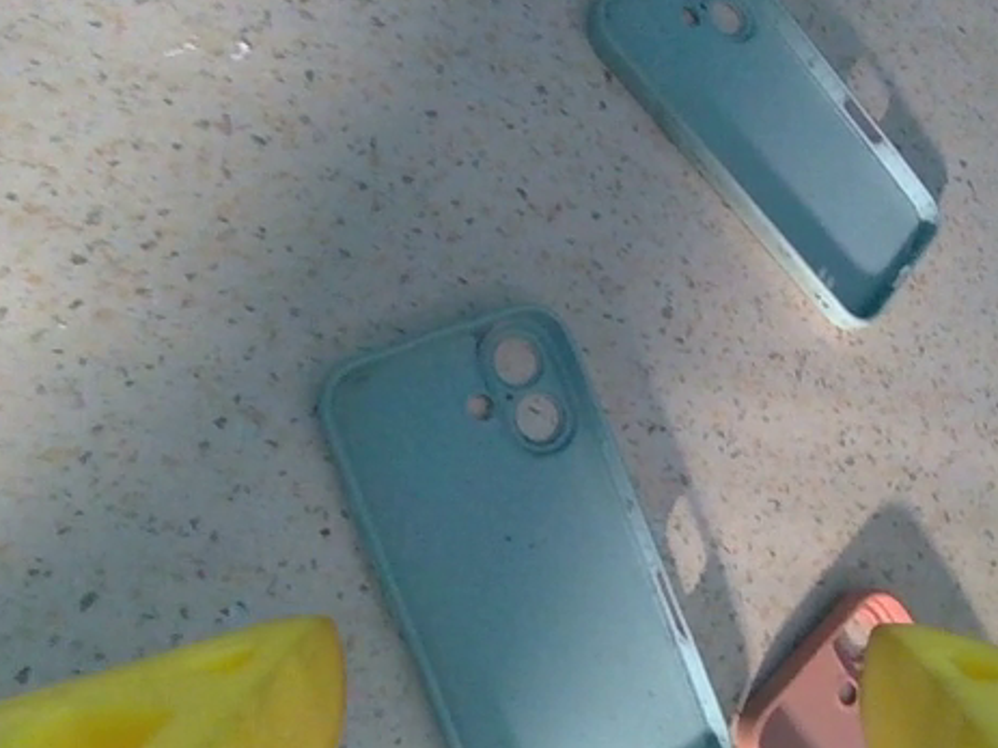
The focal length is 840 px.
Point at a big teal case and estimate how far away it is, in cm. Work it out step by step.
Pixel: (505, 533)
Opposite edges: (407, 642), (652, 541)
Size in the image = √((652 − 407)² + (642 − 541)²) = 265 px
Physical size ≈ 7.6 cm
Depth = focal length × physical size ÷ size in the image = 840 × 7.6 ÷ 265 = 24.1 cm
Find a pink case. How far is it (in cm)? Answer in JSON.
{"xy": [800, 742], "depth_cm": 25.8}
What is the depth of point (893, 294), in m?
0.310
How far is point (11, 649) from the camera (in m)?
0.183
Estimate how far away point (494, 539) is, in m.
0.231
